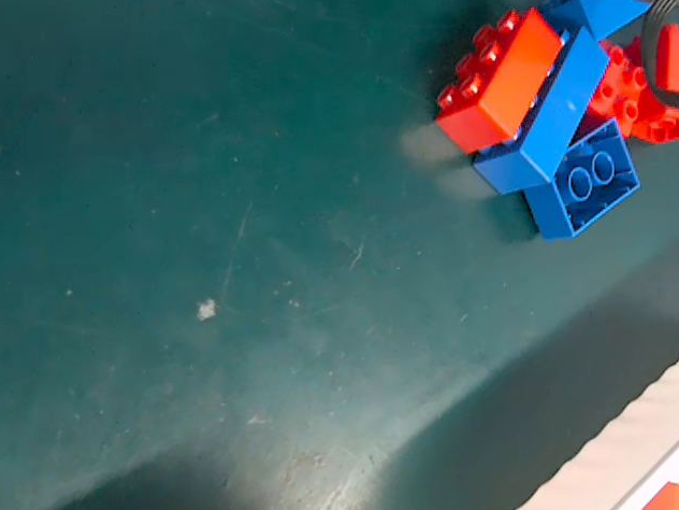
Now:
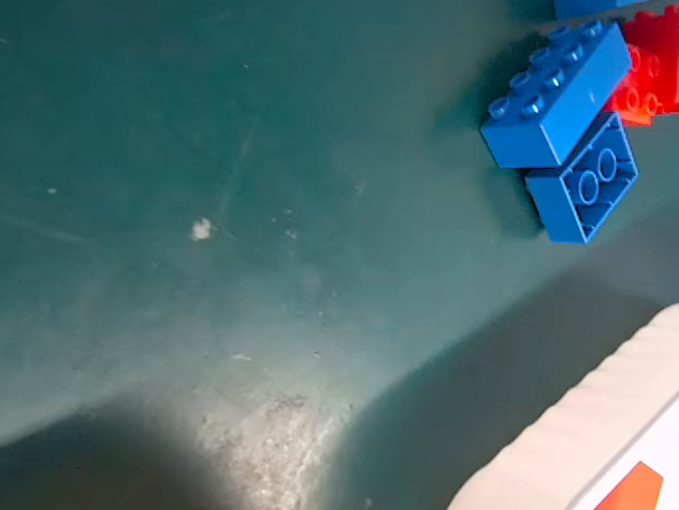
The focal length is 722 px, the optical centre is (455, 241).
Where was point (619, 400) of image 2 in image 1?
[654, 428]
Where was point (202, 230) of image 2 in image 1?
[208, 310]
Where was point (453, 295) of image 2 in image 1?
[469, 341]
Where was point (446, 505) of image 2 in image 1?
out of view
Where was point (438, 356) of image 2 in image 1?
[459, 402]
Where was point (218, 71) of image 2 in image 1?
[209, 167]
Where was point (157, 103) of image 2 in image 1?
[155, 204]
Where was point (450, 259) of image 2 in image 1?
[461, 307]
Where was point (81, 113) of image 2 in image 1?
[88, 222]
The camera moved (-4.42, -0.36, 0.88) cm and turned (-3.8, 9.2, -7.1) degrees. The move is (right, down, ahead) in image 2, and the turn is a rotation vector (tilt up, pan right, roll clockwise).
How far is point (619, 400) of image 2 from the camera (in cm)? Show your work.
Match in image 1: (654, 428)
Lens distortion: small, but non-square pixels can throw off triangulation
Estimated depth ≈ 30.5 cm
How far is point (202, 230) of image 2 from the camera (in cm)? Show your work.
Match in image 1: (208, 310)
Lens distortion: small
Corrected for the turn = (208, 310) rotated by (3.8, -9.2, 7.1) degrees = (67, 224)
Parallax in x = 67 − 202 = -135 px
Pixels from centre = 67 − 455 = -388 px
Depth = (focal length × move right − pixels from centre × move ahead) / parallax = (722 × (-4.42) − (-388) × 0.88) / (-135) = (-3191.24 − (-341.44)) / (-135) = -2849.8 / (-135) = 21.1 cm
